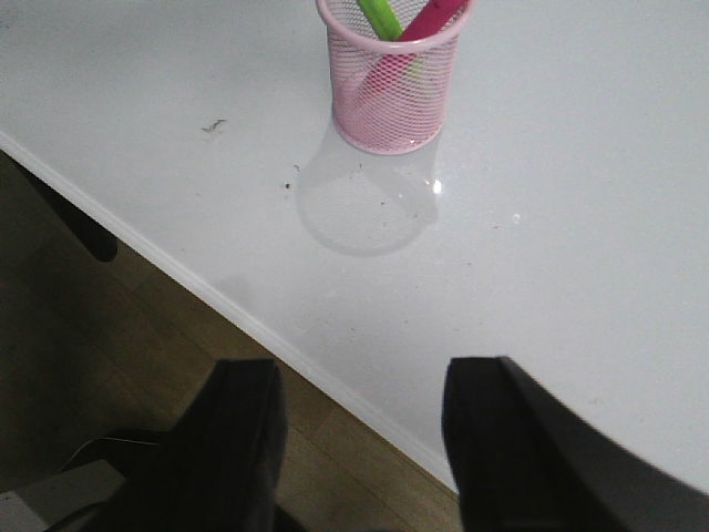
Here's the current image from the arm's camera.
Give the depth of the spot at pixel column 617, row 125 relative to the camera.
about 15 inches

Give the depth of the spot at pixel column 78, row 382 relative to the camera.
about 43 inches

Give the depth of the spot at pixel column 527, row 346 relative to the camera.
about 13 inches

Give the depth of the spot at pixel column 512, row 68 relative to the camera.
about 16 inches

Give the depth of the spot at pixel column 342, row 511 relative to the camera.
about 37 inches

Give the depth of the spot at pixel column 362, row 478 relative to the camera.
about 38 inches

